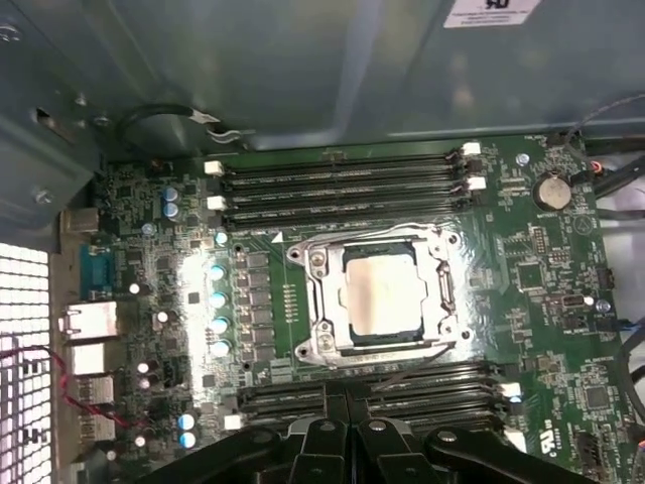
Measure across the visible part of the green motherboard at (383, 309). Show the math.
Actual size ≈ 27.9 cm
Edges: (138, 309), (614, 309)
Size in pixels = 614 - 138 = 476 px
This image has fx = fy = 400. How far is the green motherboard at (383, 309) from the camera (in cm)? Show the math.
Depth = focal length × actual size / size in pixels = 400 × 27.9 / 476 = 23.4 cm
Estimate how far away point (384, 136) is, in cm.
24.0
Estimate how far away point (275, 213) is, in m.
0.234
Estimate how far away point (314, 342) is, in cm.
22.3
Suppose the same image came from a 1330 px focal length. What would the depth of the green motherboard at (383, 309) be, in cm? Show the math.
Depth = focal length × actual size / size in pixels = 1330 × 27.9 / 476 = 78.0 cm
